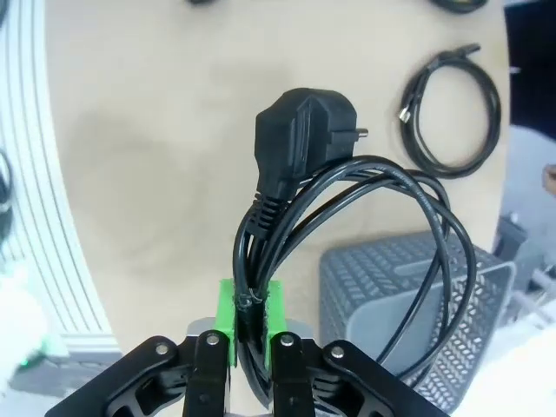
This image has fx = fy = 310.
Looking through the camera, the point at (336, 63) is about 30.5 cm away.
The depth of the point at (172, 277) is 36.2 cm.
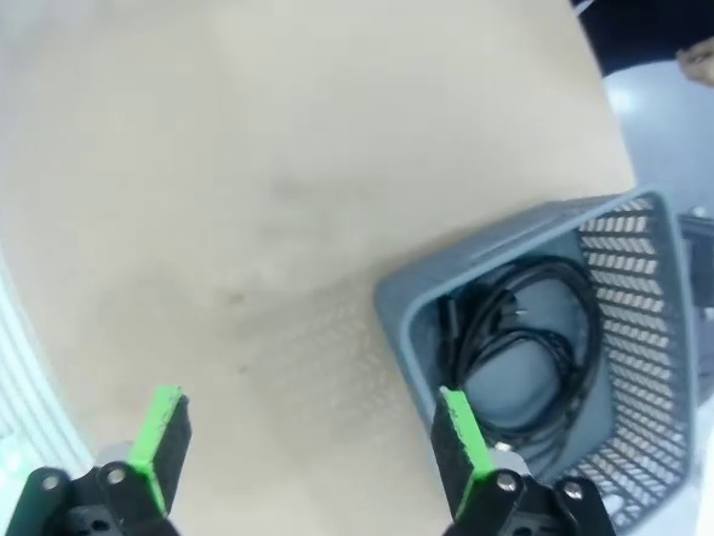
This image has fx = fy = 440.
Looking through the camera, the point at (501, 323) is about 34.0 cm away.
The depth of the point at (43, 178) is 30.2 cm.
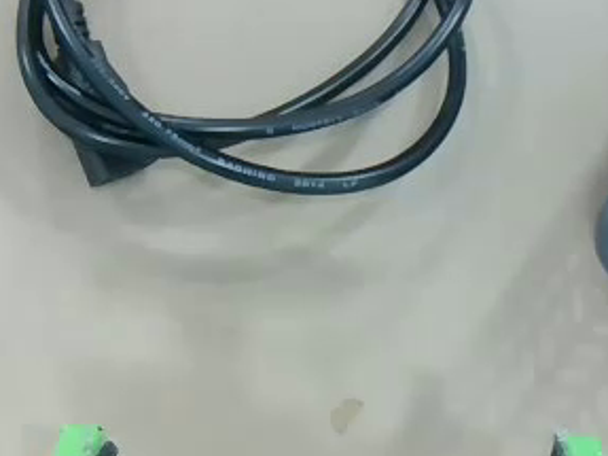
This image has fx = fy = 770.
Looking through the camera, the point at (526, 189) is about 27.0 cm away.
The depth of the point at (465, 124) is 27.0 cm.
